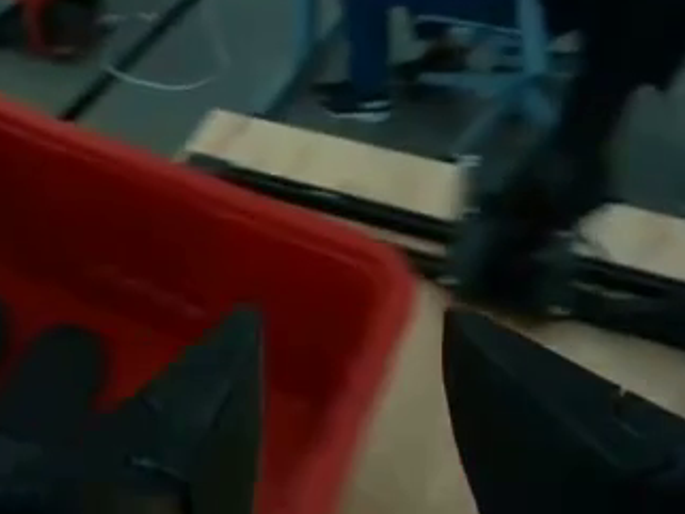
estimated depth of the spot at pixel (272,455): 0.561 m
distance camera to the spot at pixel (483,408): 0.091 m
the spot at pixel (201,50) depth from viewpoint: 2.405 m
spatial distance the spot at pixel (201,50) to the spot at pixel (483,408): 2.491 m
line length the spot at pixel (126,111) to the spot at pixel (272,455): 1.843 m
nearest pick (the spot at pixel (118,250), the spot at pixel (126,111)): The spot at pixel (118,250)
